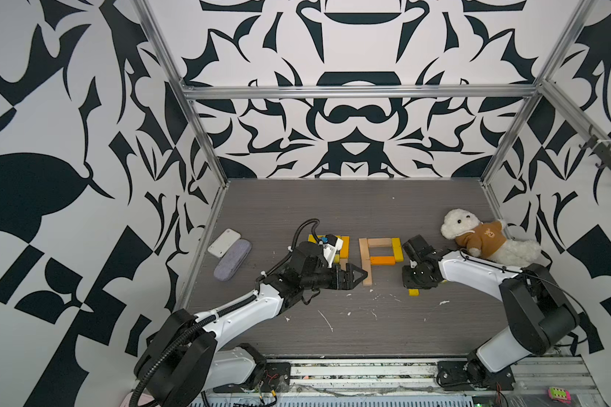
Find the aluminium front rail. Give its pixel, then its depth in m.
(575, 373), 0.781 m
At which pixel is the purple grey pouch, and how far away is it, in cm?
(228, 265), 93.4 cm
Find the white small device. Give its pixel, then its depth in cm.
(220, 247), 98.6 cm
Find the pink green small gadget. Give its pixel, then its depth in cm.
(559, 394), 70.8 cm
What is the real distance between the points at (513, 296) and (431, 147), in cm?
80.5
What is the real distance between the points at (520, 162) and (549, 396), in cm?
75.6
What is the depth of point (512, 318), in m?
0.485
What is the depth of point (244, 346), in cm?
67.2
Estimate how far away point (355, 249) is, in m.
1.005
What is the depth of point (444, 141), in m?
1.143
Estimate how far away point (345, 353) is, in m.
0.800
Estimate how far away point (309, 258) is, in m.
0.649
